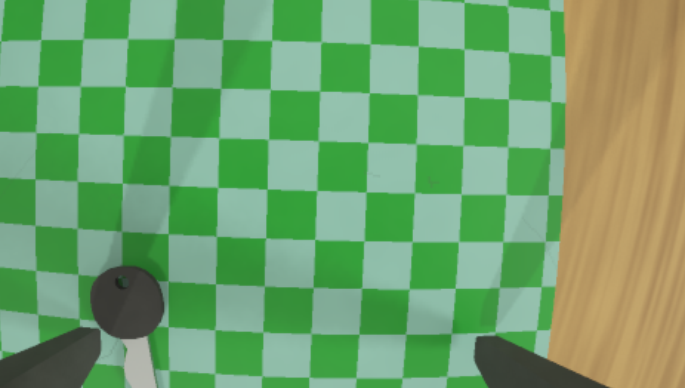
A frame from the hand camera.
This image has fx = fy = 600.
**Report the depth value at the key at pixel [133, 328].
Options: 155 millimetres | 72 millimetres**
155 millimetres

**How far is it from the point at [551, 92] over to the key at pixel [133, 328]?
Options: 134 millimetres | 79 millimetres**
134 millimetres

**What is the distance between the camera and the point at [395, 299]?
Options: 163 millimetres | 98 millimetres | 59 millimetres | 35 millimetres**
163 millimetres

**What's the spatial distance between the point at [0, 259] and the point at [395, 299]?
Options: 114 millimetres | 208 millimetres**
114 millimetres

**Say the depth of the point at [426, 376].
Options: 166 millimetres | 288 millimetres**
166 millimetres

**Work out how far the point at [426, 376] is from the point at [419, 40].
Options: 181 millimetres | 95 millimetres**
95 millimetres

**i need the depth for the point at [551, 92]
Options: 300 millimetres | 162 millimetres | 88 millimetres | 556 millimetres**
162 millimetres

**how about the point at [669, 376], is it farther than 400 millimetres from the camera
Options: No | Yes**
No

